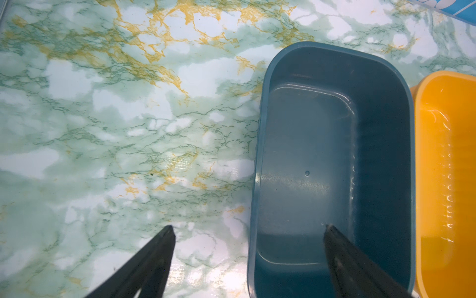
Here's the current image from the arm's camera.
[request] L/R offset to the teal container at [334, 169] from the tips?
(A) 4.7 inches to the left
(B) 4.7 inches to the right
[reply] B
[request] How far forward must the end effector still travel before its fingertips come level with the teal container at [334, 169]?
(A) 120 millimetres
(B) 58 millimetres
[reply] A
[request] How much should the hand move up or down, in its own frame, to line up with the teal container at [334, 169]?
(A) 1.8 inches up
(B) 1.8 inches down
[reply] B
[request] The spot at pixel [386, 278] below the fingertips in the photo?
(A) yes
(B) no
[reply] A
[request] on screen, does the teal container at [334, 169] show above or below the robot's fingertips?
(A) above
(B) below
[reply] A
